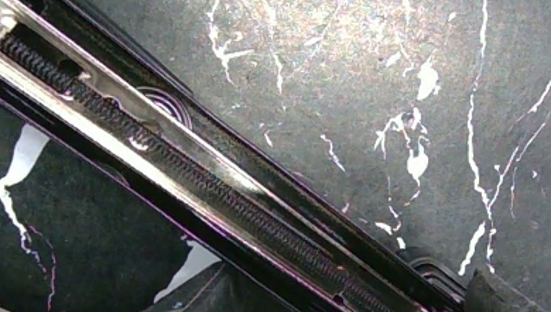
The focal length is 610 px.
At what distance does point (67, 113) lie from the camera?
0.13 meters

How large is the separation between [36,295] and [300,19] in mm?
90

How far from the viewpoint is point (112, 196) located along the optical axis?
0.15 m

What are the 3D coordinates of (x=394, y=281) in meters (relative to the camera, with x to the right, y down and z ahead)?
(0.029, 0.030, 0.142)

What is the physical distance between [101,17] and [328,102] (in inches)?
2.16

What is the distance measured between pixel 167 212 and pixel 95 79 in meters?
0.03

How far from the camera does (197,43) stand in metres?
0.15

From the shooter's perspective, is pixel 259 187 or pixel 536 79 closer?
pixel 259 187

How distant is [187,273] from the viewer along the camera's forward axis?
155 mm

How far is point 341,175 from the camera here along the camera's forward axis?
15.8cm

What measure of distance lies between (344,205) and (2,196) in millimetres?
80

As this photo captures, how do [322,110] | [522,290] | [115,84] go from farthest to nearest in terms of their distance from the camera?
[522,290] > [322,110] > [115,84]

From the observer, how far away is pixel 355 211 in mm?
160

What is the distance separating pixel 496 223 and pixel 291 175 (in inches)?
2.47

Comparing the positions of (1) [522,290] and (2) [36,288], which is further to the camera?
(1) [522,290]

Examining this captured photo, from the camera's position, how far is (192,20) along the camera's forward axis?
14.5cm

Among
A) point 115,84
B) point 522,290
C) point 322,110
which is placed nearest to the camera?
point 115,84

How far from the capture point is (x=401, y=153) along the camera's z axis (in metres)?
0.16

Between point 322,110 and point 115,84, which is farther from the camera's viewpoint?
point 322,110

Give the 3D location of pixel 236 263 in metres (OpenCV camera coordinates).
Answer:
(-0.008, 0.024, 0.138)

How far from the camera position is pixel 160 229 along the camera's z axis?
0.499 feet

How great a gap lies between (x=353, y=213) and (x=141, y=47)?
66mm

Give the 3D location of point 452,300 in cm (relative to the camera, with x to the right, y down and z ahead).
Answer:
(4.4, 3.6, 14.6)
